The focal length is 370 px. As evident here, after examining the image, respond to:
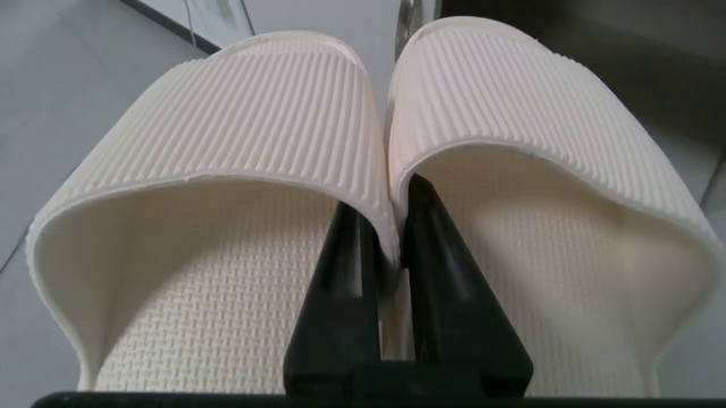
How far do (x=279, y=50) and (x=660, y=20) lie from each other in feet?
1.76

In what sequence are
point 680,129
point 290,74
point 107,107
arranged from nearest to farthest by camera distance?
point 290,74
point 680,129
point 107,107

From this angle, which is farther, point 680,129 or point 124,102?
point 124,102

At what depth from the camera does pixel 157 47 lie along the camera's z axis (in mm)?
1538

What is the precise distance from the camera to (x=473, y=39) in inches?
5.93

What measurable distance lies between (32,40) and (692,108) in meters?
2.14

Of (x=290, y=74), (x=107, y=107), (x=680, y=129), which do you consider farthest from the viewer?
(x=107, y=107)

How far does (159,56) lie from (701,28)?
1678mm

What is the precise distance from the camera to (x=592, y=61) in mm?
466

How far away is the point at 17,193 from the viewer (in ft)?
4.13

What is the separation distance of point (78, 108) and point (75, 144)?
0.18 m

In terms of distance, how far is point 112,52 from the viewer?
154.7 cm

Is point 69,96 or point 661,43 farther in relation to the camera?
point 69,96

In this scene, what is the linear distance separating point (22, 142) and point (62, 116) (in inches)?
6.28

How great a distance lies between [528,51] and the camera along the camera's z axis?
0.15 metres

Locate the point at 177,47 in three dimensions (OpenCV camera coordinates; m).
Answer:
(-0.751, -0.642, 1.525)

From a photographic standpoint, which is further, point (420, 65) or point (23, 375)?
point (23, 375)

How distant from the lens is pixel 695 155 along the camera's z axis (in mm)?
387

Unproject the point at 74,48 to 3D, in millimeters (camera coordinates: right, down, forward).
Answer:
(-1199, -648, 1549)

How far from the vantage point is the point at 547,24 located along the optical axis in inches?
19.72

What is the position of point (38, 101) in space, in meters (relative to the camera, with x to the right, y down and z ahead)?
(-1.237, -0.387, 1.418)

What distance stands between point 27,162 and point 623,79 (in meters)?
1.73

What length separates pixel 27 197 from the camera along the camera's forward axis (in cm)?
125.1
